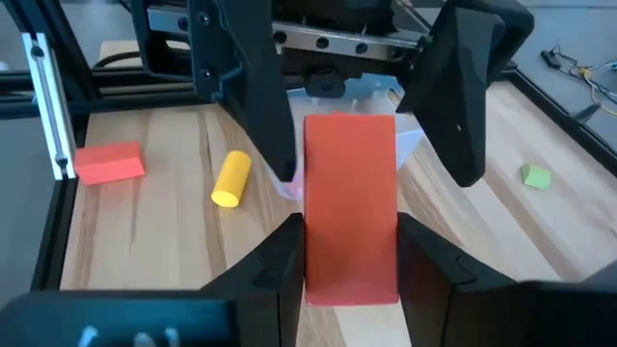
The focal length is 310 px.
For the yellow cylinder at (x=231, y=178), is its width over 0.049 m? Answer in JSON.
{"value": false}

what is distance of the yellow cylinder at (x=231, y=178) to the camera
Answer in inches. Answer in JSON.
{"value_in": 13.5}

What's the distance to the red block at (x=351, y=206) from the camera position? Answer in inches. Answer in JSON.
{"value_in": 3.9}

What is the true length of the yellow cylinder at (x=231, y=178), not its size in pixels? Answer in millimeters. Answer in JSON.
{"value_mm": 70}

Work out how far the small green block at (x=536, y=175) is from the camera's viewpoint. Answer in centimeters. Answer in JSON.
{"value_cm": 43.6}

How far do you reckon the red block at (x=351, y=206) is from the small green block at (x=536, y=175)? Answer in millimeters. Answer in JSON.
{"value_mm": 454}

